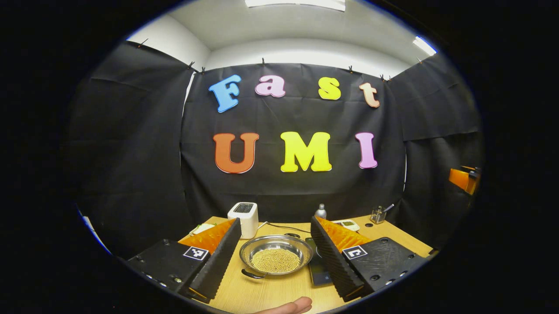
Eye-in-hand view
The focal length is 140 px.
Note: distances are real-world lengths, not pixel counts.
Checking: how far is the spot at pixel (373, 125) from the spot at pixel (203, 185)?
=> 135.0 centimetres
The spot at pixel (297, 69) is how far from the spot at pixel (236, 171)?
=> 105.4 centimetres
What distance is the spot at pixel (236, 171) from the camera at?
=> 89.3 centimetres
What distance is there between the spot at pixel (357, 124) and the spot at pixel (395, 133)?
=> 36.6 centimetres
